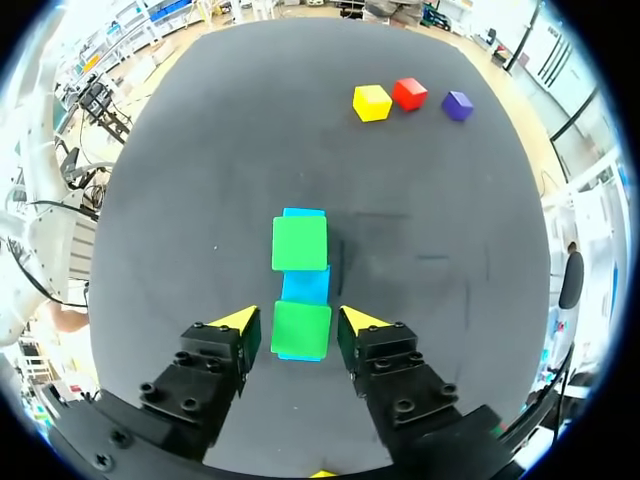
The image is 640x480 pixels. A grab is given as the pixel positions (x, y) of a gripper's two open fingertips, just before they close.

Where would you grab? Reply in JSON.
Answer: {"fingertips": [[391, 84], [428, 111]]}

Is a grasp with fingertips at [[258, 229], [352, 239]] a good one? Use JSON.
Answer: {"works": true}

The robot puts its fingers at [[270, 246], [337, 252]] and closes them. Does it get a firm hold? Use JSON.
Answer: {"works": true}

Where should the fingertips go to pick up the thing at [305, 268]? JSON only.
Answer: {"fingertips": [[266, 251], [340, 251]]}

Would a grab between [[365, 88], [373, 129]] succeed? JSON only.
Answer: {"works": true}

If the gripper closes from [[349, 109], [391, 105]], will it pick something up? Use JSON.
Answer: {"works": true}

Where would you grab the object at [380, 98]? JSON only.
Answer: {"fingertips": [[345, 114], [396, 105]]}

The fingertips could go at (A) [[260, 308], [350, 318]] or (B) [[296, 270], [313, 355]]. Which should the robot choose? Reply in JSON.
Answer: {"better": "A", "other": "blocked"}

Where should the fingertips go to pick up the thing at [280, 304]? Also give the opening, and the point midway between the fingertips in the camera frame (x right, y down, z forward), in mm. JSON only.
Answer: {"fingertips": [[266, 318], [344, 323]], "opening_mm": 52, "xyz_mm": [-2, 59, 130]}

